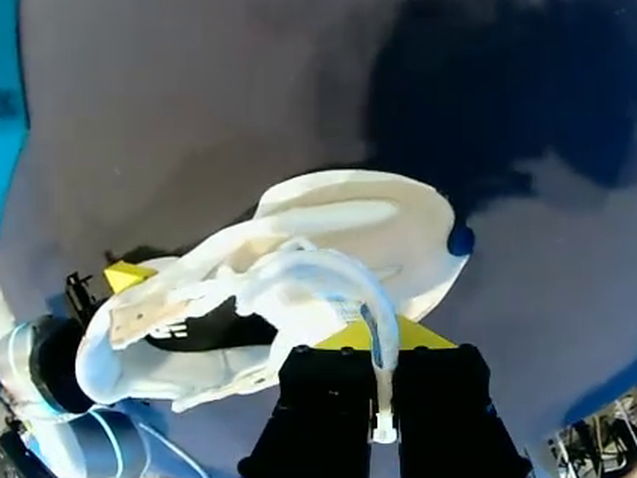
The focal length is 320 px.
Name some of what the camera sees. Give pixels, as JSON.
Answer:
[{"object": "white lace", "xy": [387, 350]}]

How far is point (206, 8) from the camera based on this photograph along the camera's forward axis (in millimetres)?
167

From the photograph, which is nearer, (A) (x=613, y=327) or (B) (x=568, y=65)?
(B) (x=568, y=65)

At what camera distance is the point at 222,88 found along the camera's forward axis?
0.19 m

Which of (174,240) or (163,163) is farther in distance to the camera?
(174,240)

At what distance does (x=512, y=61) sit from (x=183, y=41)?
0.22 metres

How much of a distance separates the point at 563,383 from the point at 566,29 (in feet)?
1.05

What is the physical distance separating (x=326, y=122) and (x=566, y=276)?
20.7 centimetres

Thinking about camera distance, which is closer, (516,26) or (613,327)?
(516,26)

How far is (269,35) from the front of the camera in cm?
16.7

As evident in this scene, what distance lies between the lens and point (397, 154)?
0.589 ft

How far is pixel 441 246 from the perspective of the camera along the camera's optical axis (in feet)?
0.44

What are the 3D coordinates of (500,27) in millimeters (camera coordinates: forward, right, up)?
(134, 103, 125)

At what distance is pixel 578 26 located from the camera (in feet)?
0.38

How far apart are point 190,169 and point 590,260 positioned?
0.31 m

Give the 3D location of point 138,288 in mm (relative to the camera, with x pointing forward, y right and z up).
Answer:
(208, -136, -40)

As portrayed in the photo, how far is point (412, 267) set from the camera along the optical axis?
13.7 centimetres

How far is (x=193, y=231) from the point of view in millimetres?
232
